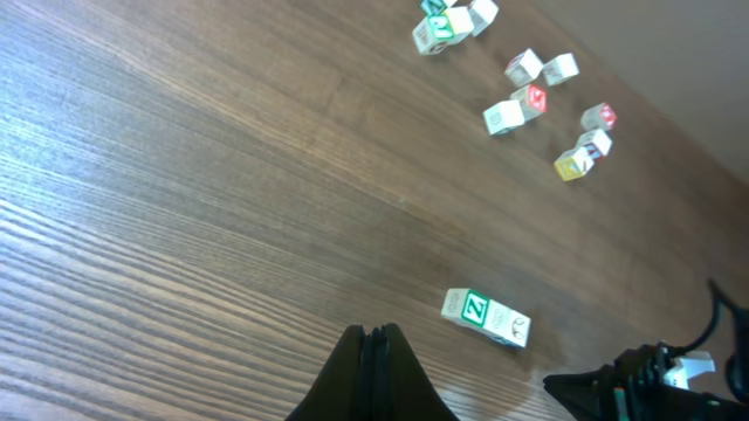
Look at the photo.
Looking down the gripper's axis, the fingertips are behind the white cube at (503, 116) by 14.3 in.
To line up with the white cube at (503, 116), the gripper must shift right.
